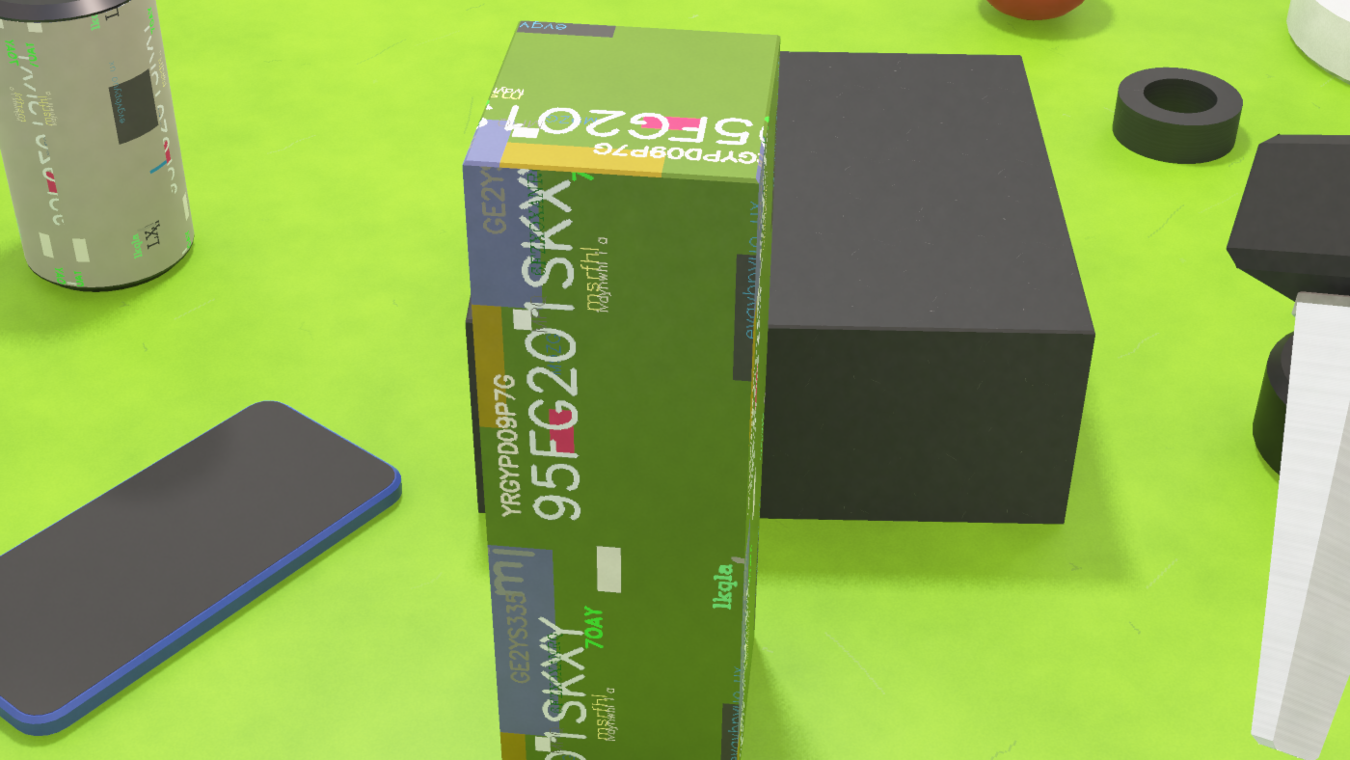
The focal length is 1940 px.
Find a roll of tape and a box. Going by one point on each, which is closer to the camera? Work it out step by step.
Roll of tape: pixel (1176, 115), depth ≈ 83.9 cm
Box: pixel (623, 382), depth ≈ 46.2 cm
Depths: 46.2 < 83.9
Answer: box
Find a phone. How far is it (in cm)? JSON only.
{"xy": [174, 556], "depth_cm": 62.1}
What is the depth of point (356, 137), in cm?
85.7
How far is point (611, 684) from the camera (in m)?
0.523
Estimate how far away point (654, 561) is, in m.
0.495
